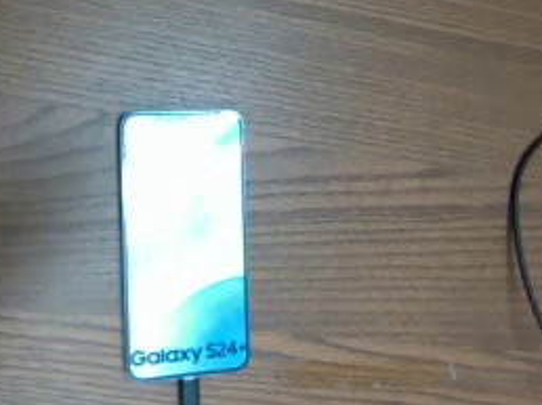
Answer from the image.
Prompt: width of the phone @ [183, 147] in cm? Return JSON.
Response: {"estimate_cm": 7}

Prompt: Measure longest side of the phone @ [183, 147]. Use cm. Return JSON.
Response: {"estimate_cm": 16}

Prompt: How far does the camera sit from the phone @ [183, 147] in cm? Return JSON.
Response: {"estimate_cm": 41}

